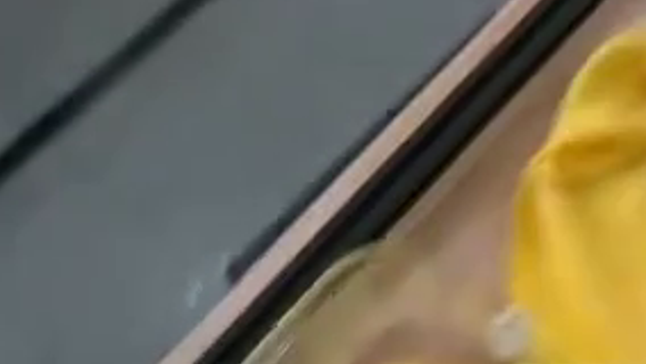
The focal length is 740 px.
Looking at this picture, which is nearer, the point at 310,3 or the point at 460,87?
the point at 460,87

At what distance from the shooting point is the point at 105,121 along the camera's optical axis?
1.579 meters

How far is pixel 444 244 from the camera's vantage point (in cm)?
35.7

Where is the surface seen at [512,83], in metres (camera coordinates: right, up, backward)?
(0.098, 0.050, -0.388)

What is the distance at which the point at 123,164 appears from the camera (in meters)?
1.507

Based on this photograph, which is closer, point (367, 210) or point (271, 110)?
point (367, 210)

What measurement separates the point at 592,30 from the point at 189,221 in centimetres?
107.7

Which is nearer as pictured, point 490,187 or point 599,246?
point 599,246

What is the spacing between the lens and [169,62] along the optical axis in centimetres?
163.7

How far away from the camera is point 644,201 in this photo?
0.343 meters

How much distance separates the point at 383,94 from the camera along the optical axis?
4.846ft

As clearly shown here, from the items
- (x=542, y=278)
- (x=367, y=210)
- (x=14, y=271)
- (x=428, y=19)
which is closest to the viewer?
(x=542, y=278)

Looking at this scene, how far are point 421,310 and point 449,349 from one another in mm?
23

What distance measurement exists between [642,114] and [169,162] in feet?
4.017

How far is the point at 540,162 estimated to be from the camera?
0.346 meters

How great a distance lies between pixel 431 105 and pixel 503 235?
0.077 m

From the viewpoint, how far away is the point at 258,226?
136.1 cm

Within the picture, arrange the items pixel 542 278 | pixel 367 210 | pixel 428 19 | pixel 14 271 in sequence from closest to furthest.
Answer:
pixel 542 278
pixel 367 210
pixel 14 271
pixel 428 19

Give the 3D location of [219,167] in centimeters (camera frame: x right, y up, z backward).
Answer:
(-20.3, 2.6, -145.7)

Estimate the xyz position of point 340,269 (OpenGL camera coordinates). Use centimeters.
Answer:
(0.8, -4.3, -35.6)

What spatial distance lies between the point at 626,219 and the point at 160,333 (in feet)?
3.480

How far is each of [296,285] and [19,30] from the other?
164.5 cm

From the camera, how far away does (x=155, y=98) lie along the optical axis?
1.589m
